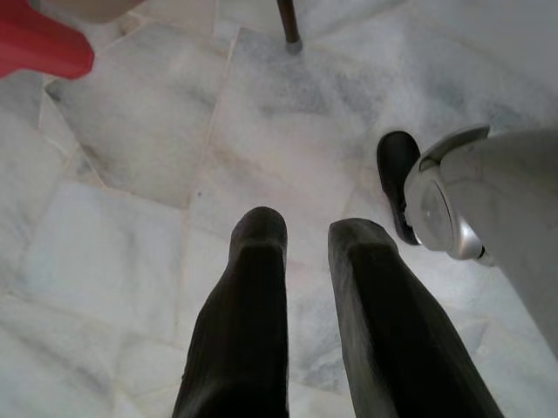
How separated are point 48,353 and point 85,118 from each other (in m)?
0.523

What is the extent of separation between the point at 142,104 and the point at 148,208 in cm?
19.2

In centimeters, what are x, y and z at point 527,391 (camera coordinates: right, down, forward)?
(44.8, 33.3, 65.3)

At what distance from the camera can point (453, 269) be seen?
0.627 m

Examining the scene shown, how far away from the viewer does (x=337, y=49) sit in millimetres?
582

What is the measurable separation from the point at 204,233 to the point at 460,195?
1.680ft

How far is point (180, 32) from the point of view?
603mm

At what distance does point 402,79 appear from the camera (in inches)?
22.93

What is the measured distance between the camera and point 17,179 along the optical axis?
689mm

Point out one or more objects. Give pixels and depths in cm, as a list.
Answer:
- floor (132, 175): 66.0 cm

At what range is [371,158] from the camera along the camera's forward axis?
24.12 inches

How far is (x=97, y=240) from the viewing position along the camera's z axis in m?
0.695

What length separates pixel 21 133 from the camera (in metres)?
0.673

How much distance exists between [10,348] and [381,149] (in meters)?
0.900

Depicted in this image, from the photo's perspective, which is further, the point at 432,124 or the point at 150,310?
the point at 150,310

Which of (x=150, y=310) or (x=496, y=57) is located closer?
(x=496, y=57)

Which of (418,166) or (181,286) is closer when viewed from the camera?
(418,166)

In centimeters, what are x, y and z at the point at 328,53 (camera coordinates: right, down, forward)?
(7.3, -26.5, 58.5)
